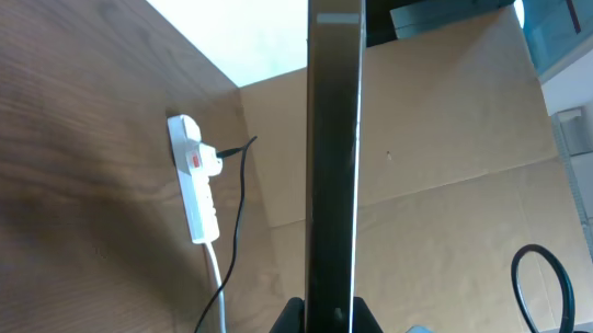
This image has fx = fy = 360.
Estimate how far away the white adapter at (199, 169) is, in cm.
58.3
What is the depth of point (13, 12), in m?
0.329
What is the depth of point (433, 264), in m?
0.906
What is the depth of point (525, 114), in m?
0.880
